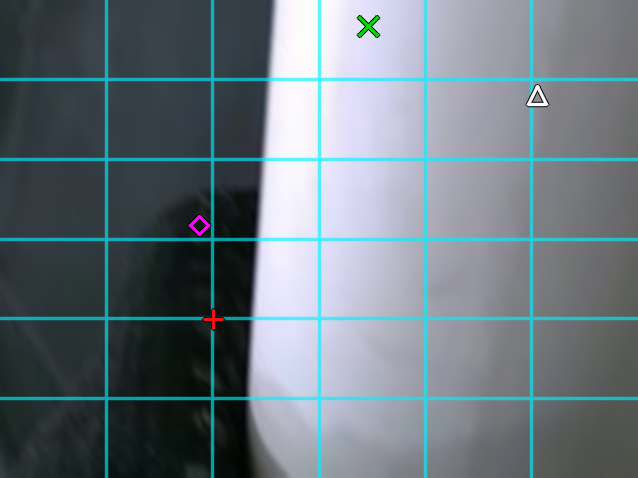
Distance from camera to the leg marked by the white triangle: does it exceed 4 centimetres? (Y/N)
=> Y
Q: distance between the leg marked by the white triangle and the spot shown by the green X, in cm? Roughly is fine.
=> 1 centimetre
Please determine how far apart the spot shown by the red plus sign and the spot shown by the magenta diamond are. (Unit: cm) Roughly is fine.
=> 1 centimetre
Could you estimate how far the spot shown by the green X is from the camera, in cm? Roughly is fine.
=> 5 centimetres
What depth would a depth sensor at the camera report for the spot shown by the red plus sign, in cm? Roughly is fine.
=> 7 centimetres
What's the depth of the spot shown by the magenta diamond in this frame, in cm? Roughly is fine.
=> 7 centimetres
